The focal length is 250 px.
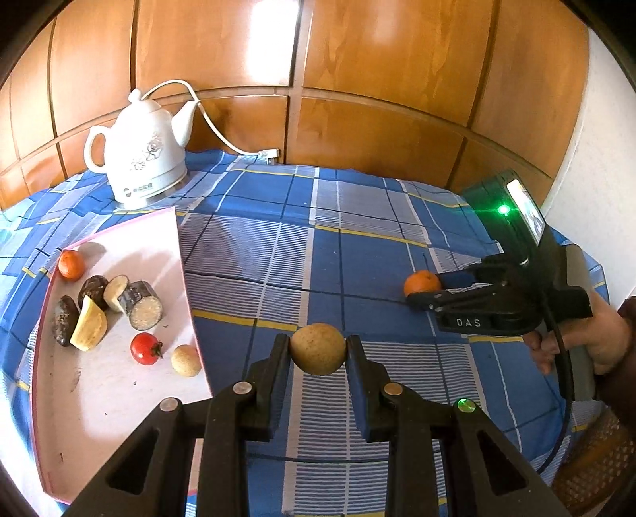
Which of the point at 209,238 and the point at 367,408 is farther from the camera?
the point at 209,238

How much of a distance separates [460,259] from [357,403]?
1.046 ft

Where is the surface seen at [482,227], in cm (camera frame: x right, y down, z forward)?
(32.2, -9.7, 38.7)

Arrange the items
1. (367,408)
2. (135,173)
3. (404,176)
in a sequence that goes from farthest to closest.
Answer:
(404,176), (135,173), (367,408)

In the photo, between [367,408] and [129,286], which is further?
[129,286]

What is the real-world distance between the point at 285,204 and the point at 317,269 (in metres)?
0.135

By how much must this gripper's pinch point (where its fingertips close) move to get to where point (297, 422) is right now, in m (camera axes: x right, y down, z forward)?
(-0.013, 0.068, 0.020)

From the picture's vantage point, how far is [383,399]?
0.239 feet

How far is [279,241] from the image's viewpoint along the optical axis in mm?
286

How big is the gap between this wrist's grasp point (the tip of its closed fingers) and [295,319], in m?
0.086

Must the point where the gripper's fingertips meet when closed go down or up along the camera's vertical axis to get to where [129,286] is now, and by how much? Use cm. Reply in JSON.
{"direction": "up", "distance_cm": 2.7}

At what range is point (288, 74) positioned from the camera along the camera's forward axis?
1.127 ft

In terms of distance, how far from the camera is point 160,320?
0.186m

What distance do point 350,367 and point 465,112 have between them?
56.7 centimetres

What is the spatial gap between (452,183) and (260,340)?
0.561 m

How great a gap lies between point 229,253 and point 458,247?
32.8 centimetres

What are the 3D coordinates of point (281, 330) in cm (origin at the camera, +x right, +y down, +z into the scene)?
(-3.0, 4.5, 20.4)

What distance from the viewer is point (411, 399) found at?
0.069 meters

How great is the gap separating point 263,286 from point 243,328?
5.1cm

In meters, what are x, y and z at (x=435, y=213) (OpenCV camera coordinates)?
(0.218, -0.116, 0.400)

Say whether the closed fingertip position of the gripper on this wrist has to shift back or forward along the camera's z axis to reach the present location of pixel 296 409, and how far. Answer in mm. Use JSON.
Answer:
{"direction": "forward", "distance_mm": 27}

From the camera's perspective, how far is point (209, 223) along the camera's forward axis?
291 mm

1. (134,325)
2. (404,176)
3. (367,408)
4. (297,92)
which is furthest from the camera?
(404,176)

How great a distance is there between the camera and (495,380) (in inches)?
7.25

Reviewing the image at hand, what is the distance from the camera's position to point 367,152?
18.24 inches

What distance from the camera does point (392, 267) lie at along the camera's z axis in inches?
11.22
